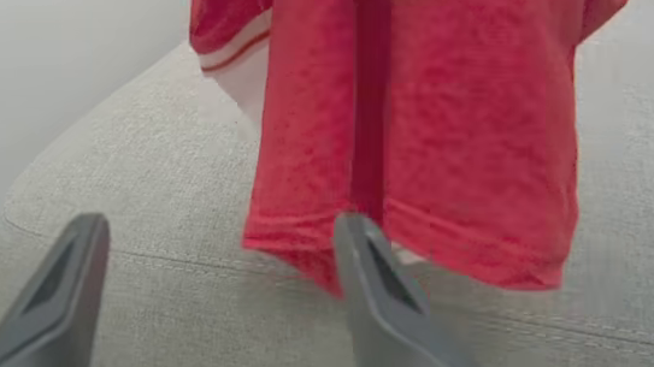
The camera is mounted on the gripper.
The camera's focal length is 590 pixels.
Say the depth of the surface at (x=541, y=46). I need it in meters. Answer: Around 0.205 meters.
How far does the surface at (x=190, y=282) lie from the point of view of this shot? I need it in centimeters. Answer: Roughly 31.9 centimeters from the viewpoint.
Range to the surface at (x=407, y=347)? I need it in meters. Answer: About 0.078 meters from the camera.
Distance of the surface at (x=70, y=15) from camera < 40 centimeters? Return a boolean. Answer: False
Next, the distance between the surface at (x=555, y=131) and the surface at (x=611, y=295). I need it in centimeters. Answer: I get 11.5 centimeters.
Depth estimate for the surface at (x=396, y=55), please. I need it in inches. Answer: Estimated at 8.5 inches.
